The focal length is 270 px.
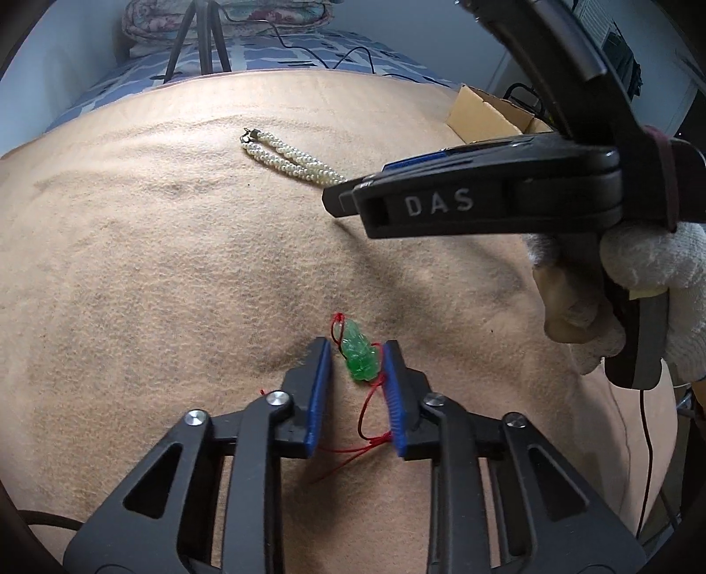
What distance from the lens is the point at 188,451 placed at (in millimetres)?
45

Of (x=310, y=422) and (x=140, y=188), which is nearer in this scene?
(x=310, y=422)

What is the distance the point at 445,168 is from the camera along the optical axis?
0.218ft

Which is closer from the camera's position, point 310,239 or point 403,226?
point 403,226

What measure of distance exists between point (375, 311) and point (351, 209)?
0.177 ft

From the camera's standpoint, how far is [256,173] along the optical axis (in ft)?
0.559

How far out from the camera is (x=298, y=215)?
0.509 feet

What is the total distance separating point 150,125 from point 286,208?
0.200 metres

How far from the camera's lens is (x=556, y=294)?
0.303ft

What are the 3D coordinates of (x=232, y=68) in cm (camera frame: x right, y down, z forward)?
(-21.4, -37.2, 33.7)

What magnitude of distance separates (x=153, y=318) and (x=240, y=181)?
0.345 ft

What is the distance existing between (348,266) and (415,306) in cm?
4.1

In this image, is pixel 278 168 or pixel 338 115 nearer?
pixel 278 168

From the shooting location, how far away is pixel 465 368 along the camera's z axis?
0.125 m

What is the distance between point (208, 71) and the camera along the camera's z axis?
10.17 inches

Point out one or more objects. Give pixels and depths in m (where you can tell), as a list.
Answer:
- green jade pendant [359,352]: 0.113 m
- red cord [379,440]
- tan blanket [154,273]: 0.114 m

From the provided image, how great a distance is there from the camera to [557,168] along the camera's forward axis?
45 millimetres

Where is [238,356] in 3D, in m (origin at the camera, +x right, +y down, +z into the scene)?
(-0.050, 0.033, 0.106)
